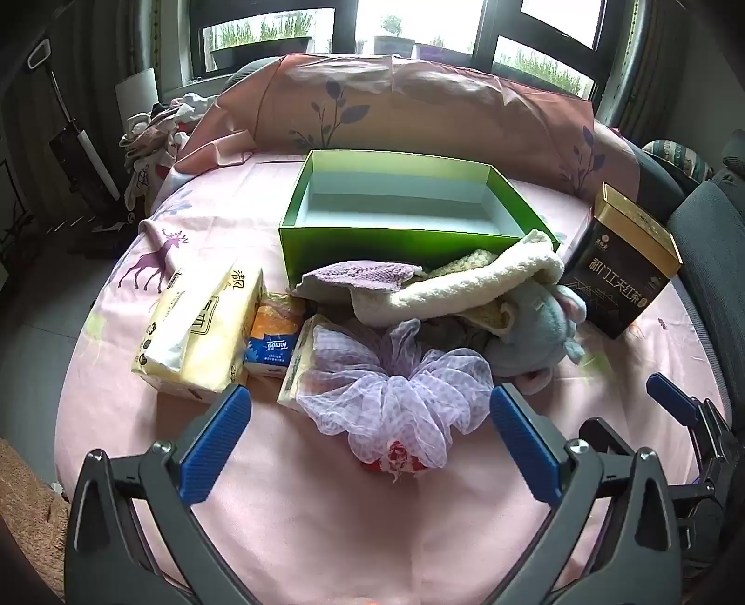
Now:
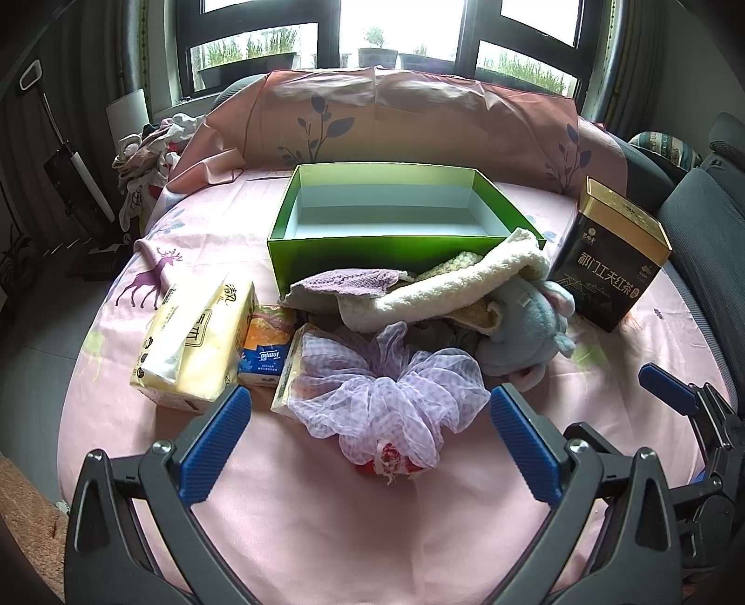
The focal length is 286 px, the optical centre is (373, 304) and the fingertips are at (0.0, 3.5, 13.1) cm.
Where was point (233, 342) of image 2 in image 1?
[240, 331]
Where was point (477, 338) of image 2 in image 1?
[486, 338]
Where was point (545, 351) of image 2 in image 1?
[555, 356]
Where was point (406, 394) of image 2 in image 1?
[419, 394]
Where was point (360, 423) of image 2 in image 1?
[372, 422]
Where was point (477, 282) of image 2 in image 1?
[493, 282]
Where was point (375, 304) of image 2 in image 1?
[389, 299]
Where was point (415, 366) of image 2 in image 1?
[428, 364]
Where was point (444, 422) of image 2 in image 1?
[455, 424]
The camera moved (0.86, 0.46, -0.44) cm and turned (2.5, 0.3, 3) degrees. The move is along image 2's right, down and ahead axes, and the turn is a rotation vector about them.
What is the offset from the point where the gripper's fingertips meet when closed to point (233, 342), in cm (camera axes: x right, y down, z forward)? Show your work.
Same point in image 1: (240, 331)
Lens distortion: small
Corrected for the turn = (240, 331) rotated by (-2.5, -0.3, -3) degrees = (239, 351)
Disparity in y = 351 - 342 = 9 px, too small to triangulate
Depth by eye ≈ 20.3 cm
Right of the camera ≈ -10.9 cm
Down from the camera ≈ 3.0 cm
Offset = (right, down, depth) - fingertips = (-10.9, 3.0, 20.3) - (0.0, 3.5, 13.1) = (-10.9, -0.5, 7.2) cm
If I closed now, would that point be between the fingertips? no
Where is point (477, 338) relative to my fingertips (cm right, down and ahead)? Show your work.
Same point in image 1: (486, 338)
Lens distortion: too large to triangulate
Depth by eye ≈ 23.8 cm
Right of the camera ≈ 9.0 cm
Down from the camera ≈ 3.0 cm
Offset = (right, down, depth) - fingertips = (9.0, 3.0, 23.8) - (0.0, 3.5, 13.1) = (9.0, -0.5, 10.7) cm
If I closed now, would that point be between the fingertips? no
